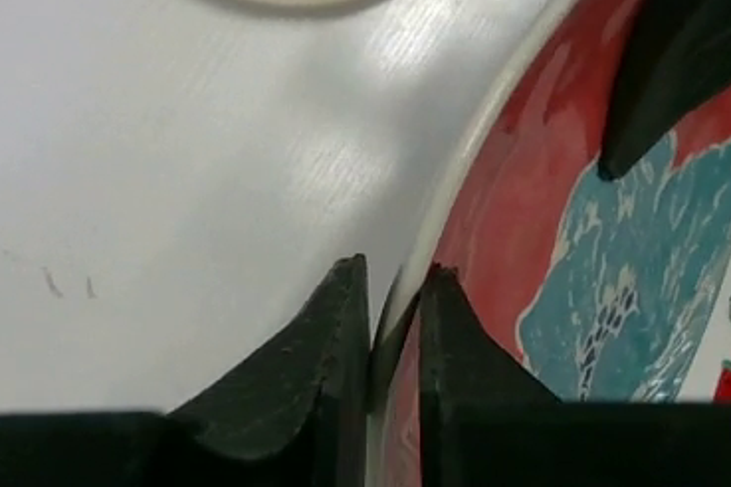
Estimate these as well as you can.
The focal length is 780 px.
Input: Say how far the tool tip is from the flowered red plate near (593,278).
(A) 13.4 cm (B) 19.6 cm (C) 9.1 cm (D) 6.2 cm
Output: (C)
